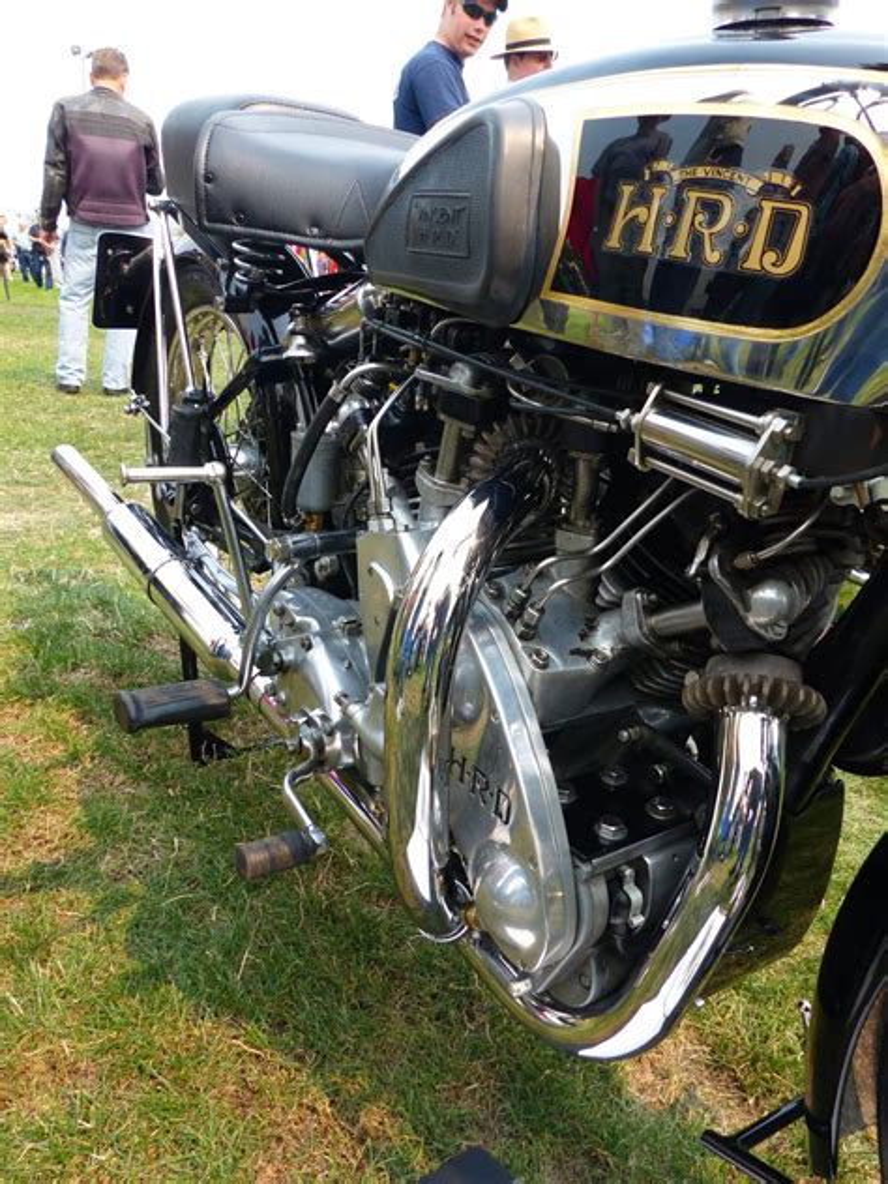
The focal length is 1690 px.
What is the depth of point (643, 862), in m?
1.19
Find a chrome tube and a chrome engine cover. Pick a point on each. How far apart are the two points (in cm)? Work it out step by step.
Chrome tube: pixel (435, 669), depth ≈ 119.6 cm
Chrome engine cover: pixel (506, 804), depth ≈ 122.2 cm
Gap across the image ≈ 11.1 cm
Depth gap = 122.2 − 119.6 = 2.6 cm
Straight-line distance = √(gap across the image² + depth gap²) = √(11.1² + 2.6²) = 11.4 cm
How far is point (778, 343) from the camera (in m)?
1.00
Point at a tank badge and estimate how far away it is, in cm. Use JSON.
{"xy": [718, 222], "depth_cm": 101.3}
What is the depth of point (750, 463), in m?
1.01
